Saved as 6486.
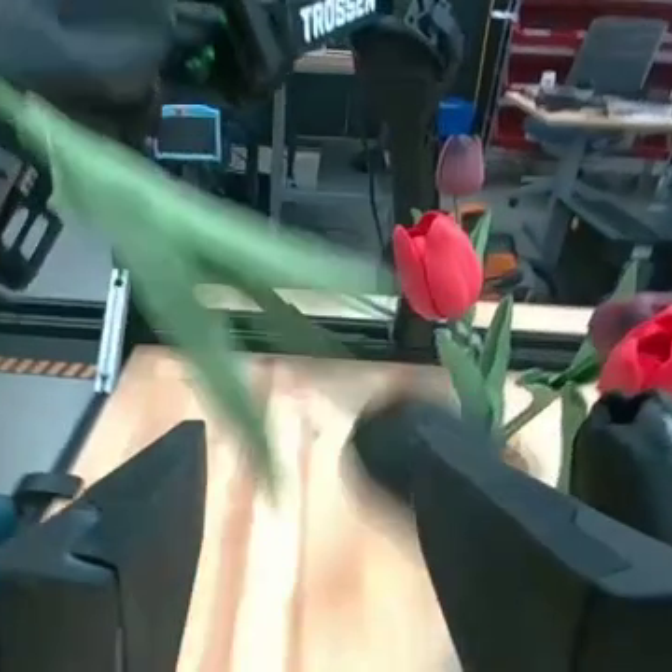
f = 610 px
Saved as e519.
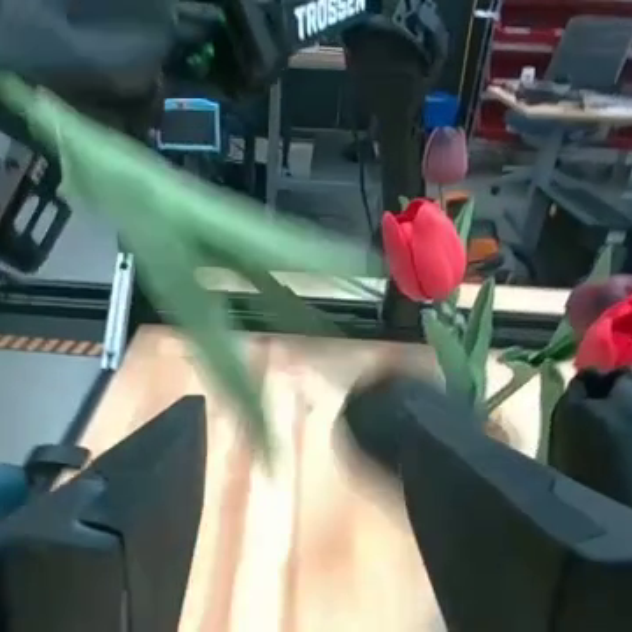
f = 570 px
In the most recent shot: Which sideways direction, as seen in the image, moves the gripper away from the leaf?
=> left
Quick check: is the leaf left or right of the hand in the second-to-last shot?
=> right
